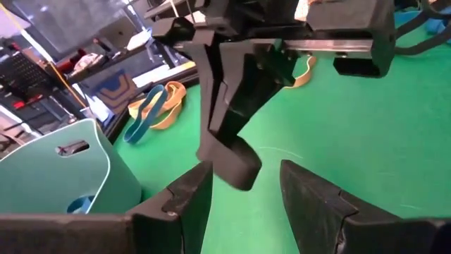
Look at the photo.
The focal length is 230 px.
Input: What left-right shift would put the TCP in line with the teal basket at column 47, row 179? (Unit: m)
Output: Left: 0.282 metres.
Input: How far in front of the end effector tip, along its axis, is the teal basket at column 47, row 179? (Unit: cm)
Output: Around 19.6 centimetres.
